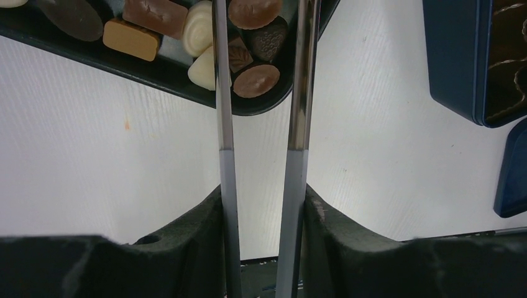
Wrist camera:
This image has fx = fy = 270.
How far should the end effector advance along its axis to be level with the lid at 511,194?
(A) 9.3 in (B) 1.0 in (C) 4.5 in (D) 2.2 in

(C)

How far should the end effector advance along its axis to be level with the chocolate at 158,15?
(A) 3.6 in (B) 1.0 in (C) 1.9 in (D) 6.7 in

(A)

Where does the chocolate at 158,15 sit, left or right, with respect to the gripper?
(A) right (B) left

(B)

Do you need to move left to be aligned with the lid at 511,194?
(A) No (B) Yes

(A)

